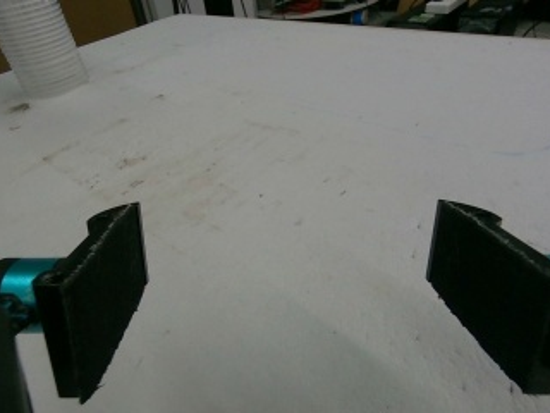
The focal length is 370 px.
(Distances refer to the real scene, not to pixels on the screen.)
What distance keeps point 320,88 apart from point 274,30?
8.12 inches

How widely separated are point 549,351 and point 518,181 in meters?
0.154

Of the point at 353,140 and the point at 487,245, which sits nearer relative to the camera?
the point at 487,245

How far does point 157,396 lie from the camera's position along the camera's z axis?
12.6cm

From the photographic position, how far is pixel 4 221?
0.700 ft

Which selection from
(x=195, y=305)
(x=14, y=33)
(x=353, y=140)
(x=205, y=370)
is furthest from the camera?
(x=14, y=33)

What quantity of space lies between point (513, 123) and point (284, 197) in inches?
6.03

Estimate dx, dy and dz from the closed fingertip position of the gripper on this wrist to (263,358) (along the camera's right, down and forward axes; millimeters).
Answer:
(-4, 49, 22)

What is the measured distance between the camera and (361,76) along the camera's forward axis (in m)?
0.326

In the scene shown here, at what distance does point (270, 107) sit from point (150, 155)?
0.336 feet

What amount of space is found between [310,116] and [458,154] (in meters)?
0.104

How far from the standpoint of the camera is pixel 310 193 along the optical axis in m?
0.206

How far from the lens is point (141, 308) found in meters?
0.156

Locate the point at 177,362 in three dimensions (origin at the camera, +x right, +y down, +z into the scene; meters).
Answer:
(-0.036, 0.058, 0.136)

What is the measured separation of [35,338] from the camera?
146 mm

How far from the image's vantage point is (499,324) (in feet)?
0.254

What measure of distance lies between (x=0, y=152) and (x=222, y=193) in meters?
0.211

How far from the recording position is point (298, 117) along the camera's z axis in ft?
0.912

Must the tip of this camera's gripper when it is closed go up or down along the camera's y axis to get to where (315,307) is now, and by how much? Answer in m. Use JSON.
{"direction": "down", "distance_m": 0.033}

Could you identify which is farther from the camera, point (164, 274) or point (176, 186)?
point (176, 186)

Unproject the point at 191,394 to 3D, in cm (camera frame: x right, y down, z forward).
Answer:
(-2.9, 6.5, 12.6)

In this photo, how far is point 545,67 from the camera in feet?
0.979

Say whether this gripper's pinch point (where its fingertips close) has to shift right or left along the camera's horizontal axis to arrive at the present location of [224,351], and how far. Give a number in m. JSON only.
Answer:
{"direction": "left", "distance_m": 0.019}

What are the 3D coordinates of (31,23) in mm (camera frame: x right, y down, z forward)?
(-234, -176, 340)

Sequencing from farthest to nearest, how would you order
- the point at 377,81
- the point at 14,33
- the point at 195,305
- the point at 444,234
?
1. the point at 14,33
2. the point at 377,81
3. the point at 195,305
4. the point at 444,234

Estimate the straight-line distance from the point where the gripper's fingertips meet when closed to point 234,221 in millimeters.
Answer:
84

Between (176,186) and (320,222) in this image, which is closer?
(320,222)
